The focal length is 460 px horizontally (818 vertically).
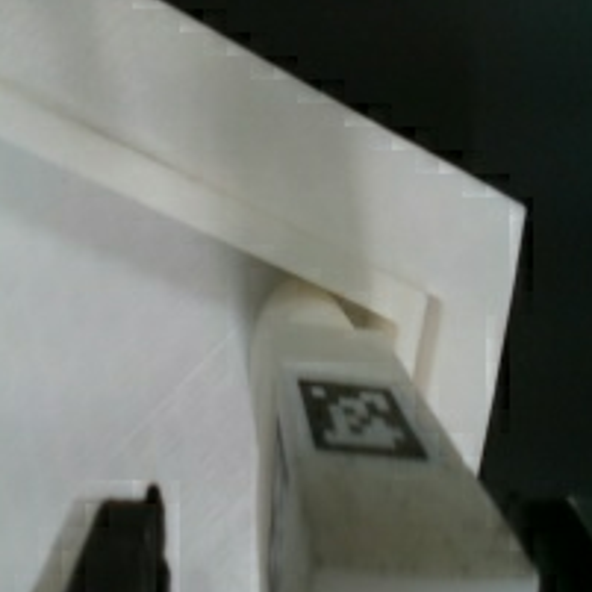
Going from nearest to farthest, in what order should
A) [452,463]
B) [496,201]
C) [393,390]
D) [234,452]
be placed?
[452,463] < [393,390] < [496,201] < [234,452]

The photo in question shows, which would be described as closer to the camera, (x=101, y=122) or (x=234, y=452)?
(x=101, y=122)

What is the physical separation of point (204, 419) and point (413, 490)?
0.095 m

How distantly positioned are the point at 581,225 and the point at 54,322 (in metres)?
0.174

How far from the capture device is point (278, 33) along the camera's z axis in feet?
0.454

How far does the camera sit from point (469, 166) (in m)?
0.153

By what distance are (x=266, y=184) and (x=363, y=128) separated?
26mm

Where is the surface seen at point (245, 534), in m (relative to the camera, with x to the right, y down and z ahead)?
(-0.017, 0.045, 0.155)

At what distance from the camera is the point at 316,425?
0.283ft

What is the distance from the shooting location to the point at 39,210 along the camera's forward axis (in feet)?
0.436

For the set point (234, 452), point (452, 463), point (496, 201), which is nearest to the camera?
point (452, 463)

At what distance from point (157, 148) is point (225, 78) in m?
0.019

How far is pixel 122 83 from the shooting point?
11.0 cm

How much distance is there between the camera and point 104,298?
13.9 centimetres

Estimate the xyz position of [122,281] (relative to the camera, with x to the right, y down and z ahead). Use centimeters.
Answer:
(-5.2, -0.2, 13.9)

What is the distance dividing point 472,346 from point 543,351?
52mm

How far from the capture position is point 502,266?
130 millimetres

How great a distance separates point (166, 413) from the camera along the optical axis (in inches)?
5.75

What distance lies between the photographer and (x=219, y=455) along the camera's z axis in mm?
151

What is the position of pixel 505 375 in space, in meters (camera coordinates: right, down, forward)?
(0.074, 0.016, 0.165)

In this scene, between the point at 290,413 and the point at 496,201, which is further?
the point at 496,201

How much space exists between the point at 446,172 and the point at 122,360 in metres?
0.099
